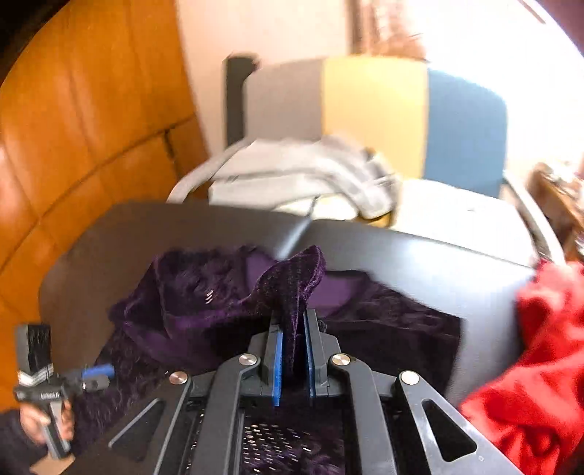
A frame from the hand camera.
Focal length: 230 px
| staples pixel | not in the image |
| Distance (the spot at <122, 360>, the spot at <151, 205>) | 20.0 inches |
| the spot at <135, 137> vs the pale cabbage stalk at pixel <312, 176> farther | pale cabbage stalk not visible |
| range to the black bench at pixel <419, 262> | 12.1 inches |
